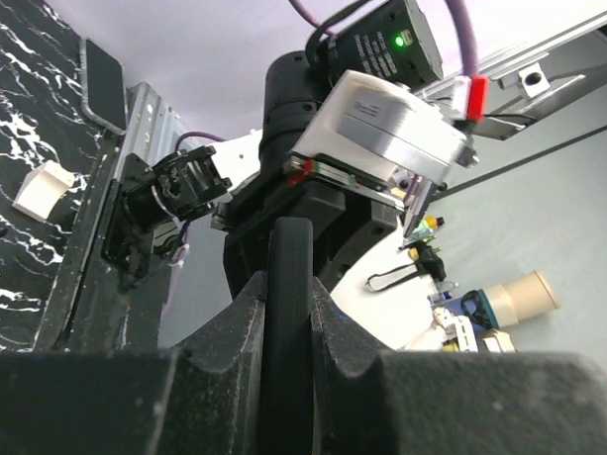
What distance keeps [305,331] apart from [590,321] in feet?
9.349

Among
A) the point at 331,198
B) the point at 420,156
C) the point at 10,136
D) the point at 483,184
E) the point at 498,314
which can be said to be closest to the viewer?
the point at 420,156

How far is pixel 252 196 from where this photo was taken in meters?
0.232

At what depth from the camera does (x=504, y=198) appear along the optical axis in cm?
281.3

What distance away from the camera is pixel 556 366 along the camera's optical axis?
0.110ft

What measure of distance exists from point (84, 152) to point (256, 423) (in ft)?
1.725

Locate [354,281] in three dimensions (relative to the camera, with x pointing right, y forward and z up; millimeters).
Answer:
(341, 2587, -360)

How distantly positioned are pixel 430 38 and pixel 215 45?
0.529 meters

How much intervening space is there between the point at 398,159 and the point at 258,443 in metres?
0.113

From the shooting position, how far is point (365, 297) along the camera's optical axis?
249.9 centimetres

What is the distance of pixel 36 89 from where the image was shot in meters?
0.470

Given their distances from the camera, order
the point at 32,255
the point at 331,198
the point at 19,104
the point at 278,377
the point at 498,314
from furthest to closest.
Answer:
the point at 498,314 → the point at 19,104 → the point at 32,255 → the point at 331,198 → the point at 278,377

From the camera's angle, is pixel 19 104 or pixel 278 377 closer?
pixel 278 377

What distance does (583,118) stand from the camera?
9.215 ft

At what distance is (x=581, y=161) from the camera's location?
270.6 centimetres

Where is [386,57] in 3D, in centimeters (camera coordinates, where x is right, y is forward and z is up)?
(4.7, 22.3, 9.7)

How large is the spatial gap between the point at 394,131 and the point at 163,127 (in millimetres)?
652

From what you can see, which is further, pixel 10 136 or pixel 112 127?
pixel 112 127

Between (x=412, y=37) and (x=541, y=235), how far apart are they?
2854mm

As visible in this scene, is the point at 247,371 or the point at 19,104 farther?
the point at 19,104

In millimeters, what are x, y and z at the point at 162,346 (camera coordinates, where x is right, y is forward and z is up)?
(-184, 498, -156)

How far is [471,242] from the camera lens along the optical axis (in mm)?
2771

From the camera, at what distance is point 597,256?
2447 millimetres
